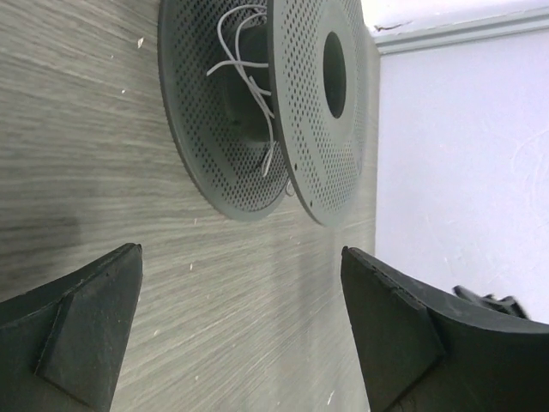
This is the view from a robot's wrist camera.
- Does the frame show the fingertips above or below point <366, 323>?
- The fingertips appear above point <366, 323> in the frame.
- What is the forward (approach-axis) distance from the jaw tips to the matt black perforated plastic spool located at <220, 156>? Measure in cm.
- I'd say 10.0 cm.
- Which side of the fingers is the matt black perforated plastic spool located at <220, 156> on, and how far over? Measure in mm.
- 15 mm left to line up with the matt black perforated plastic spool located at <220, 156>.
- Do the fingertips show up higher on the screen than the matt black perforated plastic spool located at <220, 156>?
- No.
